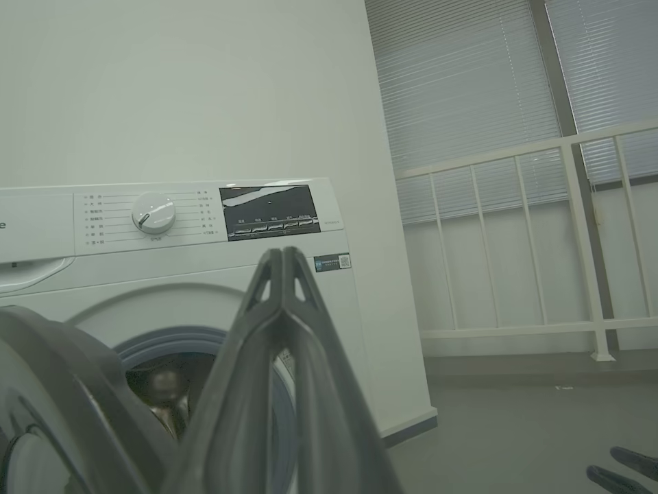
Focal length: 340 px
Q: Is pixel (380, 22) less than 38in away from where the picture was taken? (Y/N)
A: N
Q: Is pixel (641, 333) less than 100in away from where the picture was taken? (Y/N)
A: Y
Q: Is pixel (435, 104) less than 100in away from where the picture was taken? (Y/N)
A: Y
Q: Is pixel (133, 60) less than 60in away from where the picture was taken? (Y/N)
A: Y
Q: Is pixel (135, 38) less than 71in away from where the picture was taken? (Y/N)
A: Y
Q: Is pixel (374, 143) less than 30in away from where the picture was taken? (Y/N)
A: N
